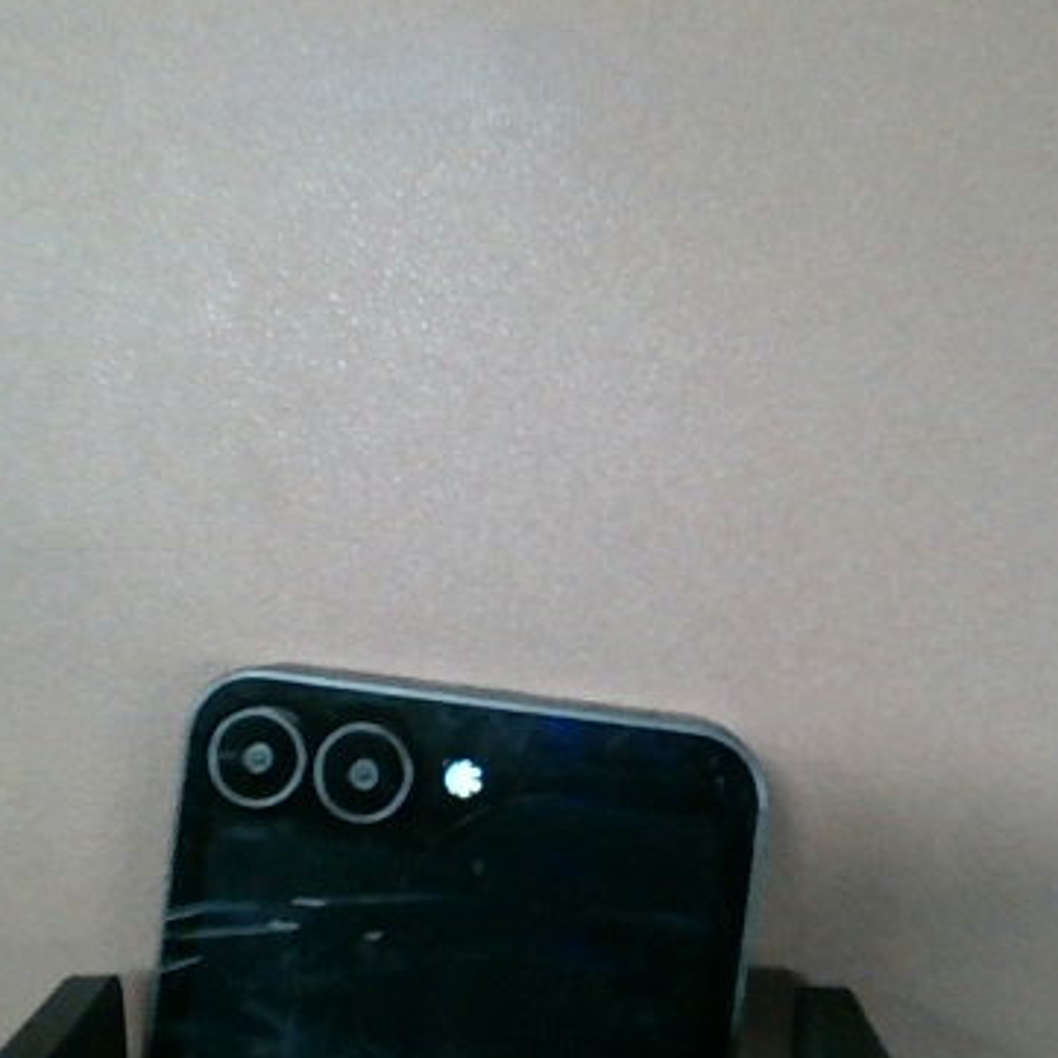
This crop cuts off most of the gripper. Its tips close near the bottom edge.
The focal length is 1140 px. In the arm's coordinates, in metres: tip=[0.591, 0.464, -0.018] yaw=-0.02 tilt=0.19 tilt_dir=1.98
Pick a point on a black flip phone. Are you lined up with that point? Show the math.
Black flip phone: pixel (441, 1033)
Spot straight below the gripper: (468, 1012)
Gap right in the picture ≈ 0.000 m
Gap up in the picture ≈ 0.005 m
Picture right, in the arm's axes = (cos(yaw), sin(yaw)) = (cos(-0.02), sin(-0.02)) = (1.000, -0.020)
Picture up, in the arm's axes = (-sin(yaw), cos(yaw)) = (0.020, 1.000)
Move = gap right × picture right + gap up × picture up = 0.000 × (1.000, -0.020) + 0.005 × (0.020, 1.000) = (0.000, 0.005) m
Target = tip + move = (0.591, 0.464) + (0.000, 0.005) = (0.591, 0.469) m
Distance to move = √(0.000² + 0.005²) = 0.005 m
Lined up (within 0.02 m)? 0.005 < 0.02, so yes
